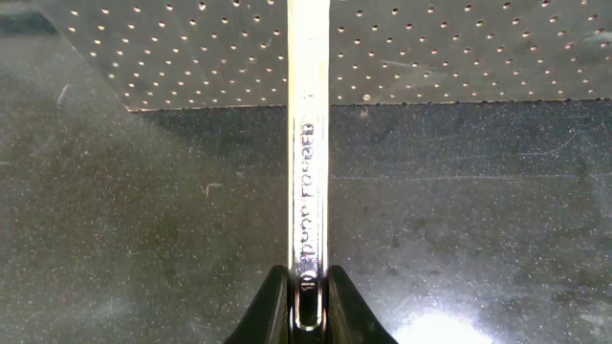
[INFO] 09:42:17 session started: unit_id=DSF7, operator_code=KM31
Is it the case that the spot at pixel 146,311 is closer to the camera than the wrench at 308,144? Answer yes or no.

no

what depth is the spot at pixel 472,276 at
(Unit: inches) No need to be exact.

10

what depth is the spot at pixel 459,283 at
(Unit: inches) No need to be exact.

10

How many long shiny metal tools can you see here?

There is one.

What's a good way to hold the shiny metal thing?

Grip it firmly by its narrow sides.

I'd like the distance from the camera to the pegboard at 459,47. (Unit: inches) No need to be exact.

10

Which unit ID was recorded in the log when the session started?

The unit ID was DSF7.

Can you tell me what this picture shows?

A long, shiny metal tool with raised lettering on its handle is at the black gripper fingers, above a dark speckled surface with a perforated grey panel.

